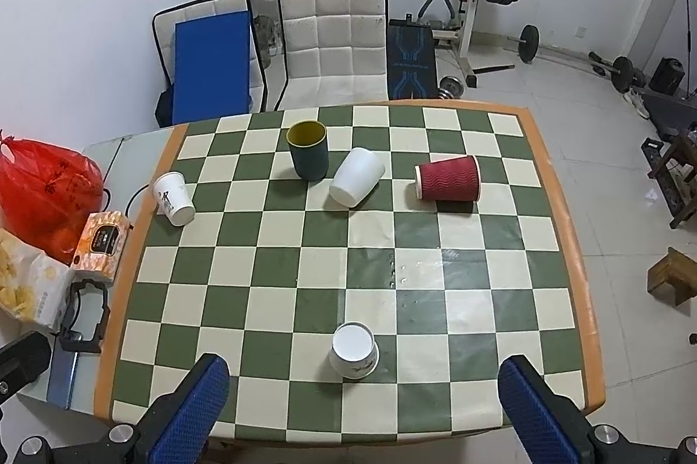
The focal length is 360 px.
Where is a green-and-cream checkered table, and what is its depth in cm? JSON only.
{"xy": [260, 283], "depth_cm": 59.8}
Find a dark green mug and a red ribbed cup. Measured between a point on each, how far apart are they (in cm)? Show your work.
Dark green mug: pixel (308, 150), depth ≈ 61.5 cm
Red ribbed cup: pixel (448, 178), depth ≈ 60.9 cm
Difference in the image plane ≈ 25.2 cm
Depth difference = 61.5 - 60.9 = 0.6 cm
Straight-line distance = √(difference in the image plane² + depth difference²) = √(25.2² + 0.6²) = 25.2 cm
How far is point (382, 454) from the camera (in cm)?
107.3
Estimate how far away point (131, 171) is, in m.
0.74
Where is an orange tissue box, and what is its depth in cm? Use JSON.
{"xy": [103, 236], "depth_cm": 58.9}
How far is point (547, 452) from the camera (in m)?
0.08
